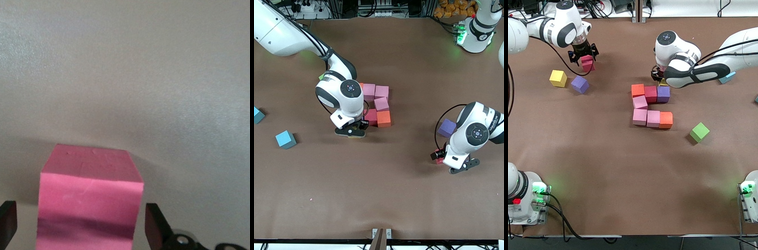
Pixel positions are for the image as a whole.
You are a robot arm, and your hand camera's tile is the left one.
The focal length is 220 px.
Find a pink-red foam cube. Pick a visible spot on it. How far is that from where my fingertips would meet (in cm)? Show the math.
Where the fingertips would meet: at (81, 214), depth: about 16.4 cm
Pink-red foam cube: at (89, 211), depth: about 13.0 cm
Ahead = object depth - fingertip depth = 13.0 - 16.4 = -3.4 cm
Right of the fingertips: about 0.7 cm
Down from the fingertips: about -1.4 cm
Total distance = sqrt(ahead^2 + right^2 + down^2) = sqrt((-3.4)^2 + 0.7^2 + (-1.4)^2) = 3.7 cm
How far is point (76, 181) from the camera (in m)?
0.126
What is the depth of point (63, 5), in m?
0.161
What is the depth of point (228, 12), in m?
0.163
